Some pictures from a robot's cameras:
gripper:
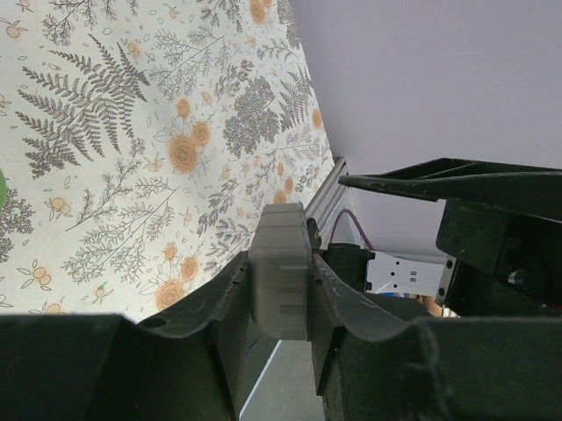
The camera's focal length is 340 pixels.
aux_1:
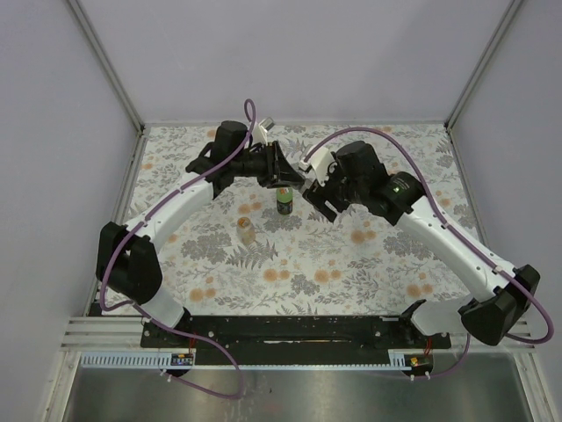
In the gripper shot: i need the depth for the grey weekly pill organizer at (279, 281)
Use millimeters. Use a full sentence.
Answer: The grey weekly pill organizer at (279, 281) has a depth from the camera of 123 mm.
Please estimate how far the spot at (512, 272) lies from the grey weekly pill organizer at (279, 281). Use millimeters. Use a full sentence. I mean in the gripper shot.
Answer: The distance separating the spot at (512, 272) and the grey weekly pill organizer at (279, 281) is roughly 145 mm.
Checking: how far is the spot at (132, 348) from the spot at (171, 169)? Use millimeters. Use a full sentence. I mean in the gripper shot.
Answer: Between the spot at (132, 348) and the spot at (171, 169), the distance is 388 mm.
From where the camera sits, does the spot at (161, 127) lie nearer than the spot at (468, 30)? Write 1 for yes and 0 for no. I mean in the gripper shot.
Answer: 1
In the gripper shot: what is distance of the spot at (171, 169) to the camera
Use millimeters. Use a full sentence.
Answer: Looking through the camera, the spot at (171, 169) is about 403 mm away.
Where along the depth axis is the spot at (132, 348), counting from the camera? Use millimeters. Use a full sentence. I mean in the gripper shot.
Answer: The estimated depth of the spot at (132, 348) from the camera is 37 mm.
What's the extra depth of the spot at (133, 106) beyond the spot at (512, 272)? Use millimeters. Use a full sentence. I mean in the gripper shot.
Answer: The extra depth of the spot at (133, 106) over the spot at (512, 272) is 171 mm.
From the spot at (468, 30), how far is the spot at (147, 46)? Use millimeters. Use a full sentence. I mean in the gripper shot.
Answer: In the real scene, the spot at (468, 30) and the spot at (147, 46) are separated by 508 mm, point to point.
